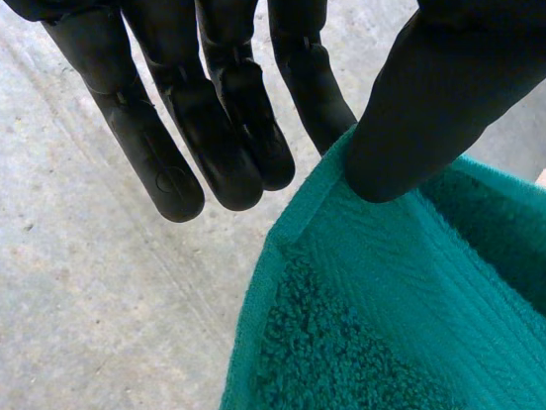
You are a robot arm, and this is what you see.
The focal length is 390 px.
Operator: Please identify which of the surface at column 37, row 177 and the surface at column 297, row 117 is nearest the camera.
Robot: The surface at column 37, row 177
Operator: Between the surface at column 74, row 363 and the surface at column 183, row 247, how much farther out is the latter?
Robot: ~0.107 metres
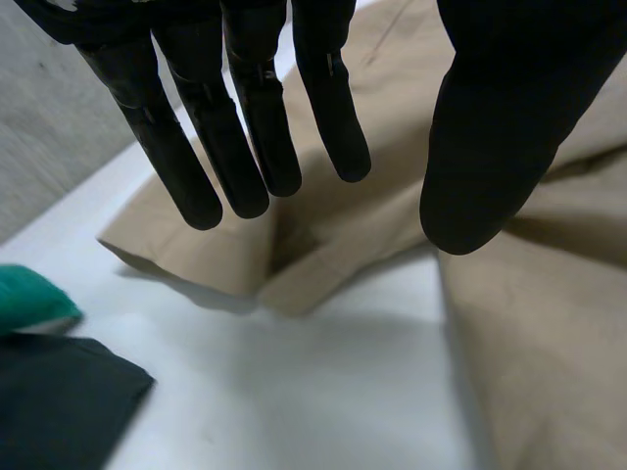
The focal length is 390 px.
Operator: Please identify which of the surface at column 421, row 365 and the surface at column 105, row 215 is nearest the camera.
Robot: The surface at column 421, row 365
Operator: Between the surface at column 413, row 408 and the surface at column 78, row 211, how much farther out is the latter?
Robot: ~0.337 metres
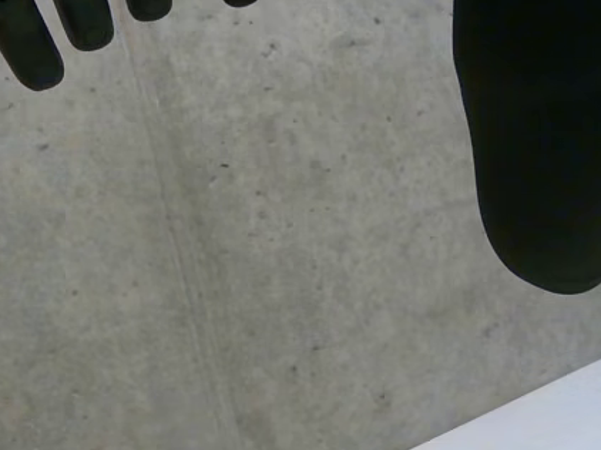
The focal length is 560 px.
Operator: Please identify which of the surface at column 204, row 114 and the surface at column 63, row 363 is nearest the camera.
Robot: The surface at column 63, row 363
